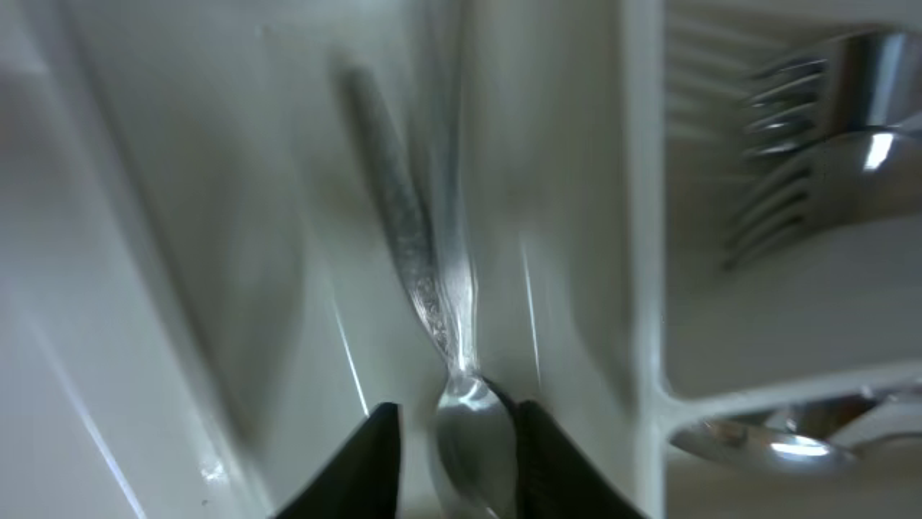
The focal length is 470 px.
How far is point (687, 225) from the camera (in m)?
0.119
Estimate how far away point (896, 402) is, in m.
0.152
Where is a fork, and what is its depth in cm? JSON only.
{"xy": [843, 85], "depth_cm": 11.3}
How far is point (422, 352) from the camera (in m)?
0.137
